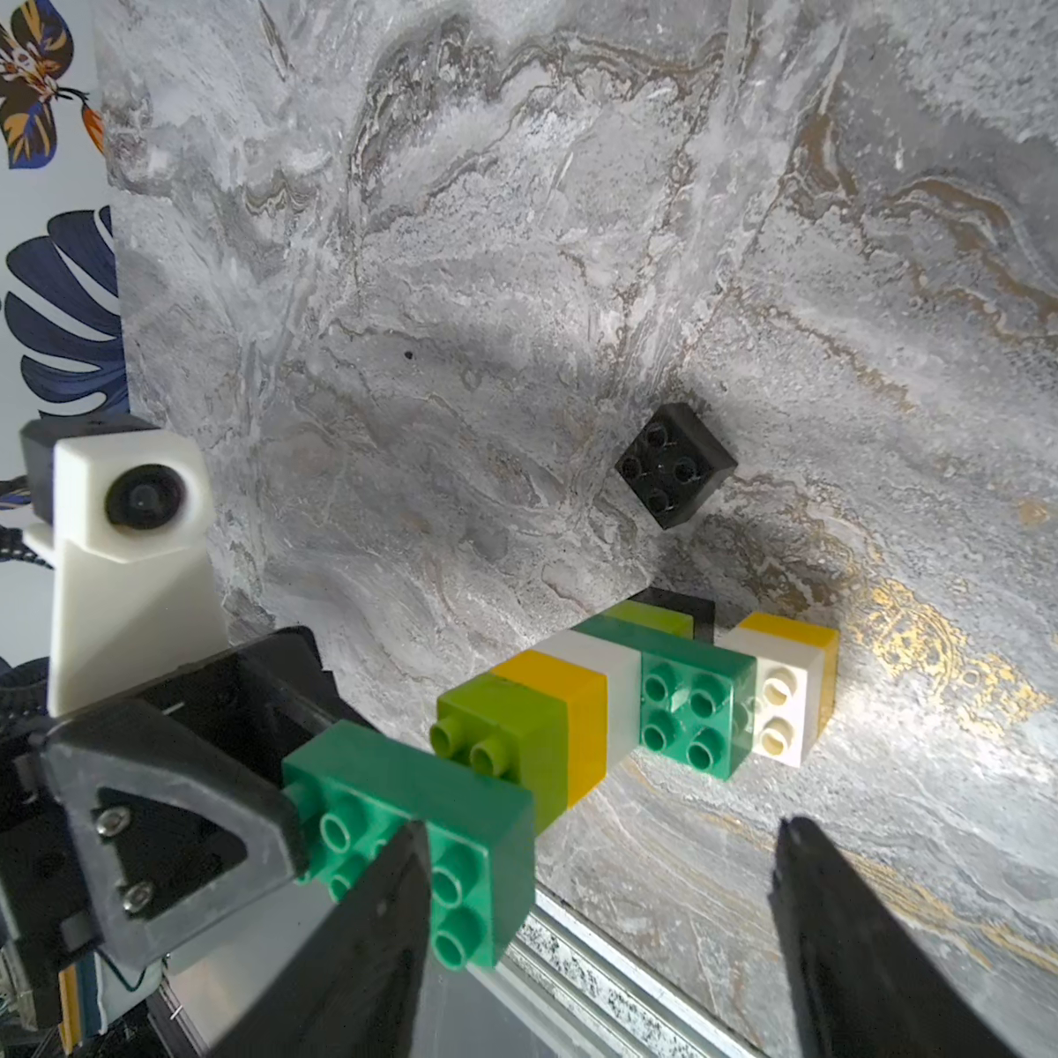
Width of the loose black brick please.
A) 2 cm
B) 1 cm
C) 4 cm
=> C
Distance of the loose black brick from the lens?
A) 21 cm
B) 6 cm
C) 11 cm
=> A
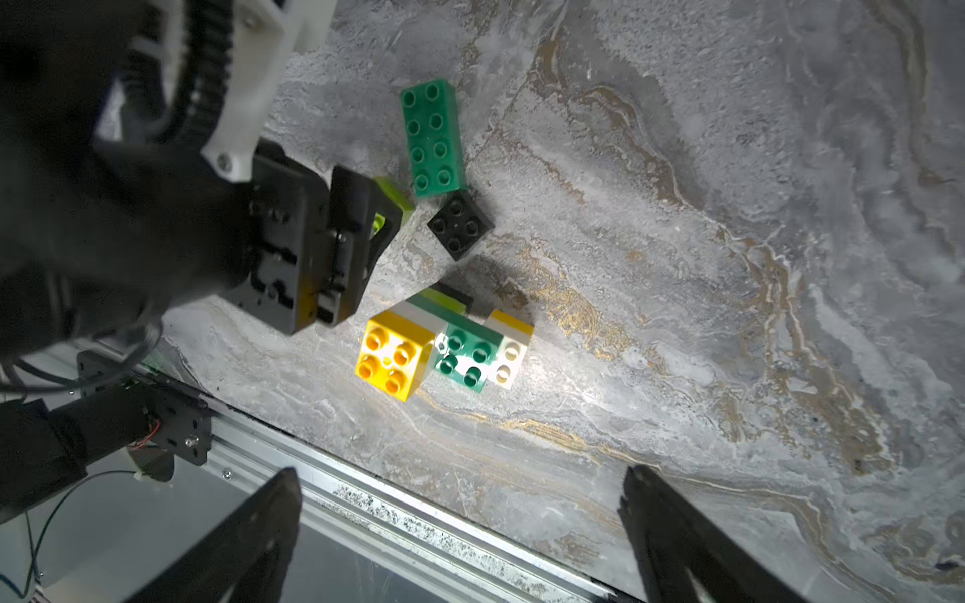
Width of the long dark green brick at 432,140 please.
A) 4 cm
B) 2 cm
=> A
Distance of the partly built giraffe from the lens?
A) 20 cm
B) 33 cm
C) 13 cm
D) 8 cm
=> A
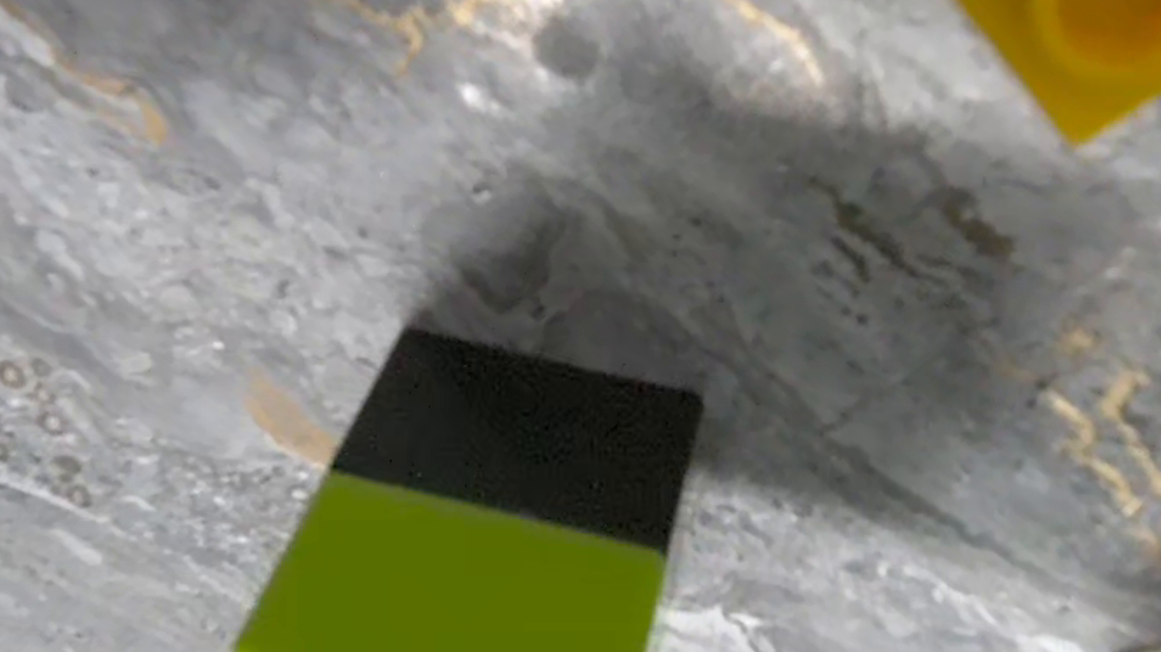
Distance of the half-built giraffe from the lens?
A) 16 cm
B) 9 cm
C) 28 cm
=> B
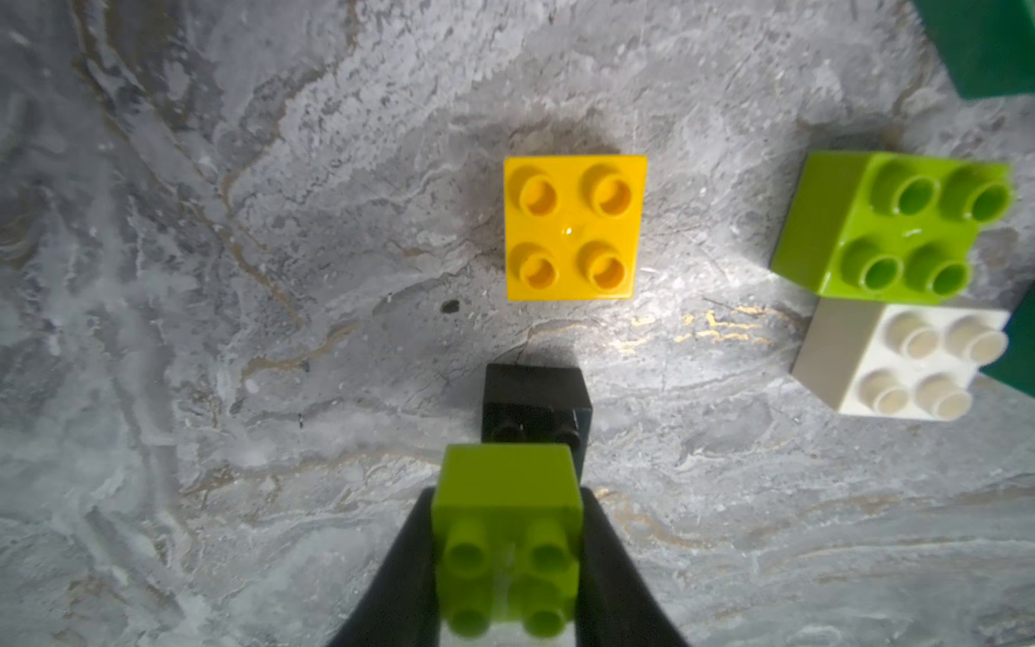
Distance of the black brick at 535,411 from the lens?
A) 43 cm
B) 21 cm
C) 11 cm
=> C
